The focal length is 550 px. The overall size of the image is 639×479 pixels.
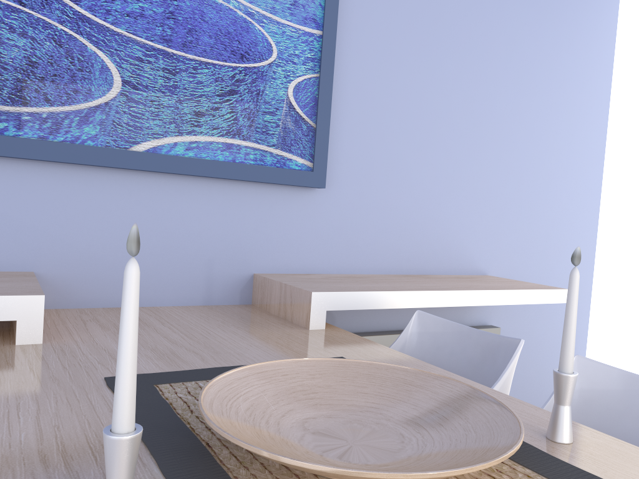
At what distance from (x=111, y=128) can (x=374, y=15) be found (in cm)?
122

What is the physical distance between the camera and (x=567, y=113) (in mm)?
3036

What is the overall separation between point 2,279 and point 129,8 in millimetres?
931

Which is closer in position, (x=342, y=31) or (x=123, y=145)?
(x=123, y=145)

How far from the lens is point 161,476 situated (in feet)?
2.48

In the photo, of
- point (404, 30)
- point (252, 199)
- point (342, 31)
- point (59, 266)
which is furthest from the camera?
point (404, 30)

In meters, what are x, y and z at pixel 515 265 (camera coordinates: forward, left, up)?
(2.92, -1.04, -0.14)

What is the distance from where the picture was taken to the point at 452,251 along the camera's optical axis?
106 inches

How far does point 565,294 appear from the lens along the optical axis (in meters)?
2.41

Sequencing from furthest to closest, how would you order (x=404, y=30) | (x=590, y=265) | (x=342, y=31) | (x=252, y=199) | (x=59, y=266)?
(x=590, y=265)
(x=404, y=30)
(x=342, y=31)
(x=252, y=199)
(x=59, y=266)

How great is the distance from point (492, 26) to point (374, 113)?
85cm

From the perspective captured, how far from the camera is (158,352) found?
1.38m

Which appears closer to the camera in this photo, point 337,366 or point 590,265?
point 337,366

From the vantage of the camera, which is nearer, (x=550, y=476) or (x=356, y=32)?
(x=550, y=476)

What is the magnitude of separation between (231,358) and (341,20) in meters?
1.53

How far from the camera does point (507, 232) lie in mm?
2865

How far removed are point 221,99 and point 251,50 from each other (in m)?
0.22

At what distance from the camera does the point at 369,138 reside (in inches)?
93.9

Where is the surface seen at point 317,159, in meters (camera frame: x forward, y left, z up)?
(2.18, 0.01, 0.31)

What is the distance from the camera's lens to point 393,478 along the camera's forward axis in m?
0.63

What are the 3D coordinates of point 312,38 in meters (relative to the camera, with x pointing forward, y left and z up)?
(2.13, 0.03, 0.77)

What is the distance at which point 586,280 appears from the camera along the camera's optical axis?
3238 mm

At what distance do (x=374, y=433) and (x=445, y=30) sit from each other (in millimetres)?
2140
